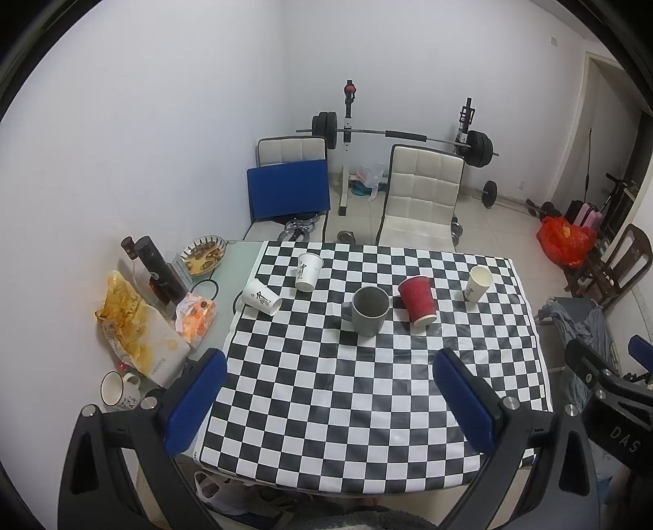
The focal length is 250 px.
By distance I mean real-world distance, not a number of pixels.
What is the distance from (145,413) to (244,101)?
4.571 feet

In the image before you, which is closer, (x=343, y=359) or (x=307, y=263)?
(x=343, y=359)

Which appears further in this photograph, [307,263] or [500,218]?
[500,218]

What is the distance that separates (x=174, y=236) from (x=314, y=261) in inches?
19.63

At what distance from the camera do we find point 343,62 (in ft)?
4.916

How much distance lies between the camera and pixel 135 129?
44.4 cm

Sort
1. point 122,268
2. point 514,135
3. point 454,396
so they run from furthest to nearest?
1. point 514,135
2. point 122,268
3. point 454,396

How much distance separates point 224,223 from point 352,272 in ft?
2.298

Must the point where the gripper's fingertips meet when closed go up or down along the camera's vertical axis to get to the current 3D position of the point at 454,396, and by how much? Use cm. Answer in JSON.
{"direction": "down", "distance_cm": 1.8}

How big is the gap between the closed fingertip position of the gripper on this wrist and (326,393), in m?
0.443

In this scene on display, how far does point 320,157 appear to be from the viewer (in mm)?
1301

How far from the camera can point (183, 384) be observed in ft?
0.269

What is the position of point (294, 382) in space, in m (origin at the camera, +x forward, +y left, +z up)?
(0.530, 0.075, -0.240)

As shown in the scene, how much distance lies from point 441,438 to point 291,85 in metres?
2.395

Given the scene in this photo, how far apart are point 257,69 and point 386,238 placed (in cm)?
124.0

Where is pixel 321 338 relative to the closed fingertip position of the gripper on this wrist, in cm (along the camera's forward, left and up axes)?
(47.1, 1.5, -11.7)

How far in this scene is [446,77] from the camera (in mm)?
1456

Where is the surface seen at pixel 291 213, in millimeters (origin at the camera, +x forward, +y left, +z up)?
(1396, 208, 361)

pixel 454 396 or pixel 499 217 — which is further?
pixel 499 217

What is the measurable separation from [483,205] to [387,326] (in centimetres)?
244.6

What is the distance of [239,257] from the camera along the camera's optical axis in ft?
2.604

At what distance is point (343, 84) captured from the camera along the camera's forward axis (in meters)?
1.662

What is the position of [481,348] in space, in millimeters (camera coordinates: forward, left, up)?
(555, -406, -191)

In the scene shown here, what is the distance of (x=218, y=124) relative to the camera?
0.852 meters

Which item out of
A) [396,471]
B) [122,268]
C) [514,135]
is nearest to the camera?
[396,471]

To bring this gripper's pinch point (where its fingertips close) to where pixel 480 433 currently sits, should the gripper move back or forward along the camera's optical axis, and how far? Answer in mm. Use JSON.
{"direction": "back", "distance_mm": 64}

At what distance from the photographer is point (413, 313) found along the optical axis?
1.923 feet
